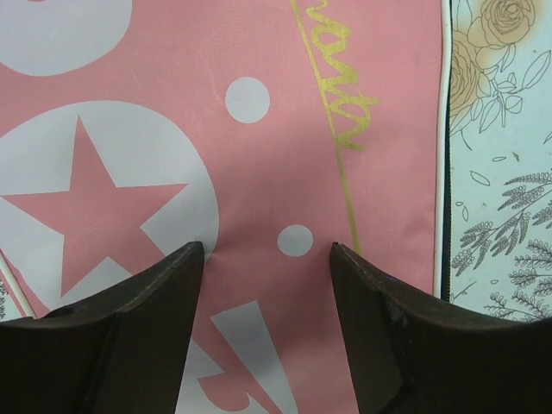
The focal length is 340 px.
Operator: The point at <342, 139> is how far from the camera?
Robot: It's 149 mm away.
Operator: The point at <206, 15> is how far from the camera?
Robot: It's 135 mm away.
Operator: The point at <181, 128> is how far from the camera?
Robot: It's 143 mm away.
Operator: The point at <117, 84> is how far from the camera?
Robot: It's 137 mm away.
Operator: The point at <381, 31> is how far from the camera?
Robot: It's 144 mm away.
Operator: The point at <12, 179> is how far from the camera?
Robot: It's 142 mm away.
